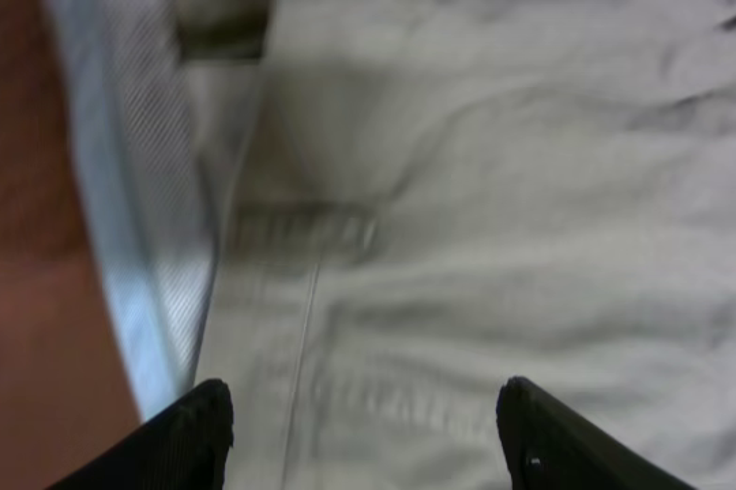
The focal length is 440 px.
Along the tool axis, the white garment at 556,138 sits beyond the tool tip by 109 millimetres.
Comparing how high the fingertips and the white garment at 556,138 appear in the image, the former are lower.
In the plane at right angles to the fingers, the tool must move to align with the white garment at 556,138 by 78 millimetres right and 33 millimetres up.
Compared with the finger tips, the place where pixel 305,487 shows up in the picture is lower.
